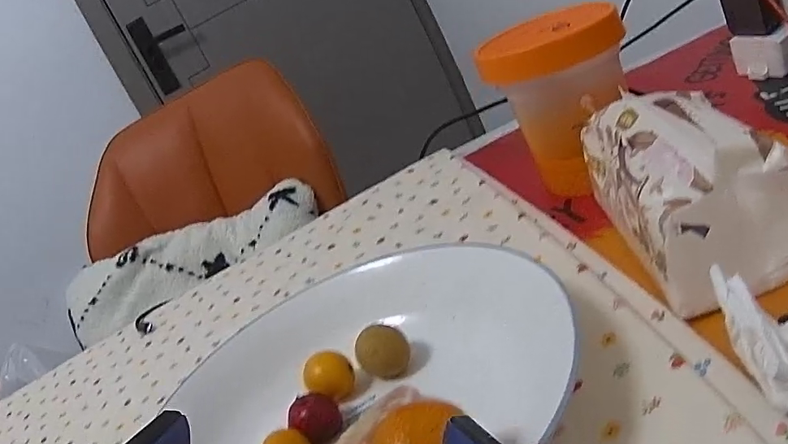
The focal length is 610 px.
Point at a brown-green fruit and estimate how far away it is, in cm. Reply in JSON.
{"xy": [378, 349], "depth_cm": 26.7}
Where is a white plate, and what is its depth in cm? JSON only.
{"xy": [487, 319], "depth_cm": 25.5}
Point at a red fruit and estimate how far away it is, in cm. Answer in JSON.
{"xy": [311, 415], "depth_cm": 25.4}
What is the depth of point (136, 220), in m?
0.96
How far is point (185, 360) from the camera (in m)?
0.42
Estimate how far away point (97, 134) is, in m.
1.57
